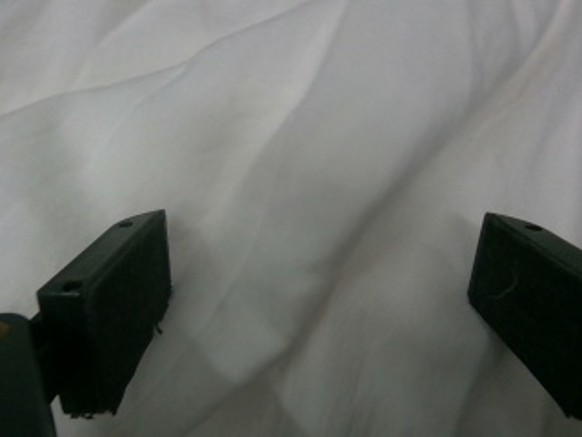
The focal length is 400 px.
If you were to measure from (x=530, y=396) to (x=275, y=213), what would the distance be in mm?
90

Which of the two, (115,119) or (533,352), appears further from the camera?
(115,119)

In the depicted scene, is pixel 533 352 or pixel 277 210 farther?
pixel 277 210

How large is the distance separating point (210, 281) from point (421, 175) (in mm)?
85

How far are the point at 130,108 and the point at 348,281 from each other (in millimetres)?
107

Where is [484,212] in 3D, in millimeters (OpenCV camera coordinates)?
(68, -2, 141)

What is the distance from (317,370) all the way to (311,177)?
65mm

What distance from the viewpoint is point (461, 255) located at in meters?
0.12

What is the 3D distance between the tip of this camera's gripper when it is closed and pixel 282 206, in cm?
3.0

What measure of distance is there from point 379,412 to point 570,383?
5.3 centimetres

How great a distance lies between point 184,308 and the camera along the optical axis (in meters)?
0.11

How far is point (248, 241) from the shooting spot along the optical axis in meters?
0.14

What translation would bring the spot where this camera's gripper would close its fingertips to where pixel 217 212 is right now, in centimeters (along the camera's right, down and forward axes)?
(-3.3, -0.9, 3.0)

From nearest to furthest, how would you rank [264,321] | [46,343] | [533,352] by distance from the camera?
[46,343] → [533,352] → [264,321]

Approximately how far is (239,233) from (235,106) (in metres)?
0.05

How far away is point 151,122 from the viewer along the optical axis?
0.494ft

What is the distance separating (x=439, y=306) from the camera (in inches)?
4.59

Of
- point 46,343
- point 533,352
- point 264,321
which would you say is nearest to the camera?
point 46,343

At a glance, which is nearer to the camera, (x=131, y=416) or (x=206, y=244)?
(x=131, y=416)

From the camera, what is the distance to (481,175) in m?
0.15

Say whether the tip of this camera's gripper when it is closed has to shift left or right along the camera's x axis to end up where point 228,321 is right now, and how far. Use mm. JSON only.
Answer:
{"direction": "left", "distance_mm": 26}

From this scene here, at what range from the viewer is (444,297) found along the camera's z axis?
4.51 inches

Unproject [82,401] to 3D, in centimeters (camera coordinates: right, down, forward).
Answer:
(-3.8, 3.3, 7.1)

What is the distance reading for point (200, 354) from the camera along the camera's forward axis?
12.0 cm

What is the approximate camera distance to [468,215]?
139 millimetres

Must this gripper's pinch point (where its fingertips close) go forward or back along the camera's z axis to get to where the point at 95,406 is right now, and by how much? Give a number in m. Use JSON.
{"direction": "back", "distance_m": 0.041}

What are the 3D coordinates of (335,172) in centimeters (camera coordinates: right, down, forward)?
(1.6, -1.7, 14.3)
